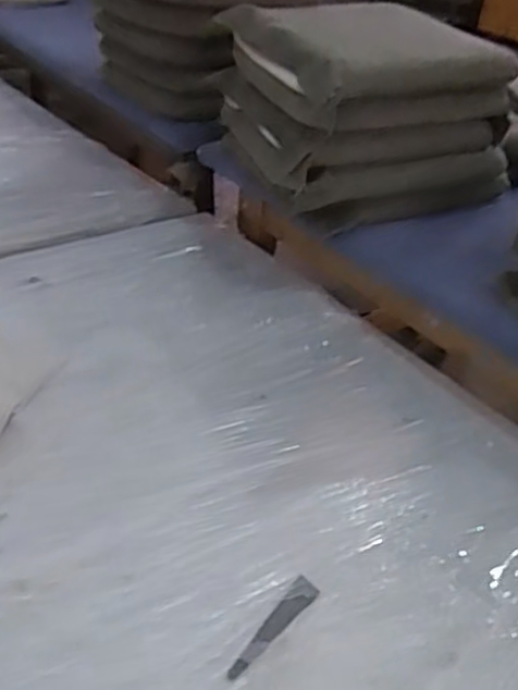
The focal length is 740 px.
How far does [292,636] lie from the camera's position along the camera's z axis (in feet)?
2.693

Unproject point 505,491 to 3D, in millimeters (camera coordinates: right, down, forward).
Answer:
(345, 205, 1033)

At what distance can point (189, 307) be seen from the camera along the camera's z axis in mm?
1397

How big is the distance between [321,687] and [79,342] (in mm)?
710

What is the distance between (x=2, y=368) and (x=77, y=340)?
158 mm

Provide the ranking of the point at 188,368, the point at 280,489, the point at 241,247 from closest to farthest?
the point at 280,489, the point at 188,368, the point at 241,247

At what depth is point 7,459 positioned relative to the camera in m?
1.005

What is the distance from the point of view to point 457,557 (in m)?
0.926

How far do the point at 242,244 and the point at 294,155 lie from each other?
40.1 cm

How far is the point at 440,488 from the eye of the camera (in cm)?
103.9

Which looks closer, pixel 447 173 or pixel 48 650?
pixel 48 650

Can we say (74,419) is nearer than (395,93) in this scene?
Yes

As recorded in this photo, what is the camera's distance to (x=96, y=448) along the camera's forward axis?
41.31 inches

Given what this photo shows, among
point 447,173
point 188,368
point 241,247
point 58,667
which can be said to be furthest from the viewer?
point 241,247

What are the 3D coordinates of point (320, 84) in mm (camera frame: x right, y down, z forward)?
(102, -432, 1243)

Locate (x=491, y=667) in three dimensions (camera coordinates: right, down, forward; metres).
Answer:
(0.255, 0.354, 0.805)

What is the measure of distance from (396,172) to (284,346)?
39.3 centimetres

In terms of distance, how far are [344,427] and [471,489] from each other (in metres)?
0.205

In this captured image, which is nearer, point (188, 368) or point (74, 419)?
point (74, 419)

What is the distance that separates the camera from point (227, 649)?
80.4 centimetres

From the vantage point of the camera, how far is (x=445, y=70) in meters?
1.301

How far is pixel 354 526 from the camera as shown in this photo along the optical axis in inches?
37.99

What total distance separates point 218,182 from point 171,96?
248 millimetres
